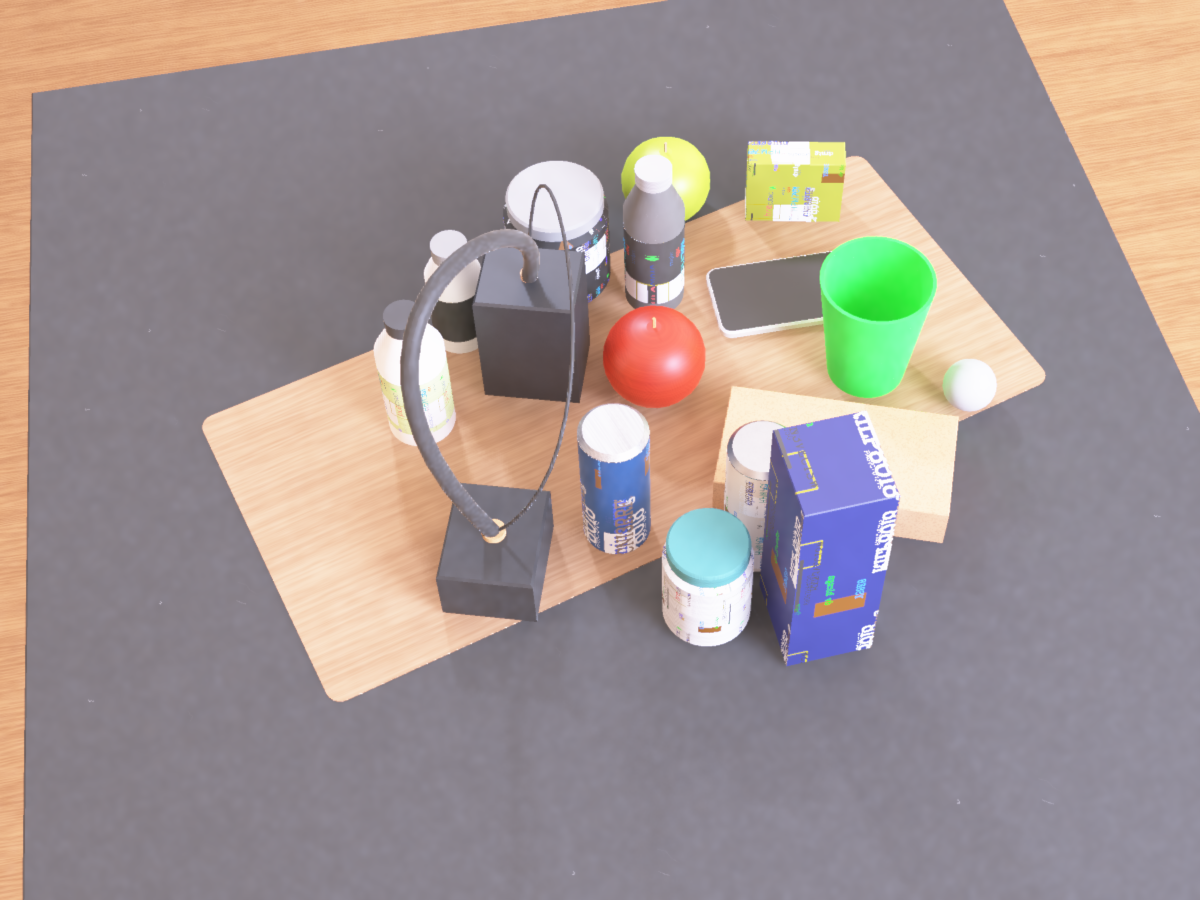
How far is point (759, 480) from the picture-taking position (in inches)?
49.13

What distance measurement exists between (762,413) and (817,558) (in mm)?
230

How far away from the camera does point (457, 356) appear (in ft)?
4.88

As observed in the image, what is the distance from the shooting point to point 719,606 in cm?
126.6

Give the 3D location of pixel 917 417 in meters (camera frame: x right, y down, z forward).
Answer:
(0.252, -0.026, 1.386)

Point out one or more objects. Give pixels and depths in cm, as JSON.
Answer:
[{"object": "can", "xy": [615, 477], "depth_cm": 127.6}, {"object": "box", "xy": [794, 181], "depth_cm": 152.2}]

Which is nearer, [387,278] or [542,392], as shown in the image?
[542,392]

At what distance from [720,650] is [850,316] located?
277 millimetres

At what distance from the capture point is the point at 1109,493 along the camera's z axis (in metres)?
1.39

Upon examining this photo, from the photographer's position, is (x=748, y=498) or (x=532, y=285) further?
(x=532, y=285)

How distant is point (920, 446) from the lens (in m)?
1.37

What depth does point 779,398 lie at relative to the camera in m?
1.40

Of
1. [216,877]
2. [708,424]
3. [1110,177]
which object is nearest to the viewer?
[216,877]

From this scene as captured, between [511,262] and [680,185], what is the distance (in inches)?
8.03

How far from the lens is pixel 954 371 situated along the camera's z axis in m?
1.41

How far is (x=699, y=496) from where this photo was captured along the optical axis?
4.582ft

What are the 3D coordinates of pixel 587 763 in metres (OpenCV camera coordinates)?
(-0.009, 0.227, 1.267)

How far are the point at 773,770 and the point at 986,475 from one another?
314 millimetres
